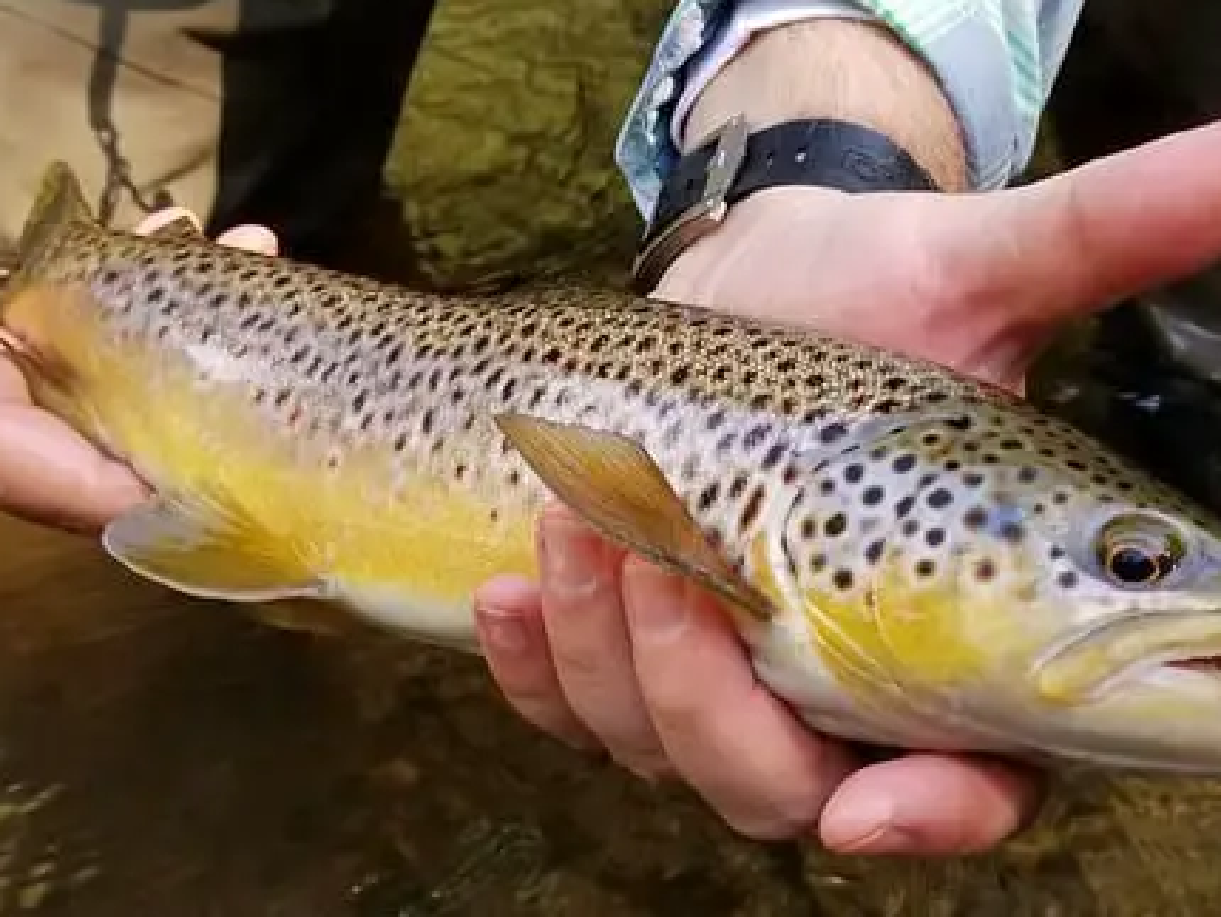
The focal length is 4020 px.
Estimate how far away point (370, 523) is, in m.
0.889
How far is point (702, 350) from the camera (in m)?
0.832
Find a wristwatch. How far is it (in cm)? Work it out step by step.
Pixel: (768, 171)
Edge pixels: (651, 217), (893, 140)
Size in the image = √((893 - 651)² + (217 - 140)²) = 254 px
True size ≈ 5.6 cm
Depth = focal length × true size / size in the image = 4020 × 5.6 / 254 = 88.6 cm
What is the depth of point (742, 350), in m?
0.824
